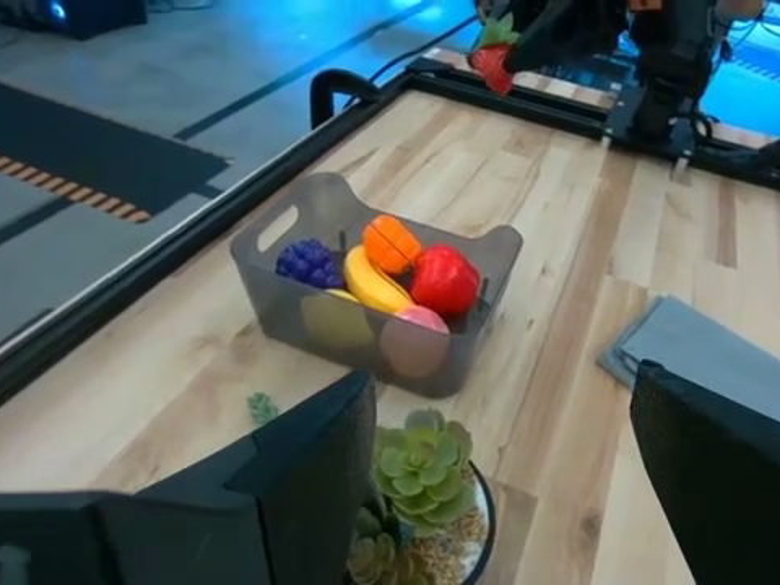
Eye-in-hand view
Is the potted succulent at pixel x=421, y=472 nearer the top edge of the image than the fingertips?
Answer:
Nope
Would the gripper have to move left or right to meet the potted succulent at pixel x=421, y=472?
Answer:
Left
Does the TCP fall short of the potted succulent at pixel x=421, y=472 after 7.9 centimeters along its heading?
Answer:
Yep
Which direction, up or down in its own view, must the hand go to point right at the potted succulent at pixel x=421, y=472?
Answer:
Down
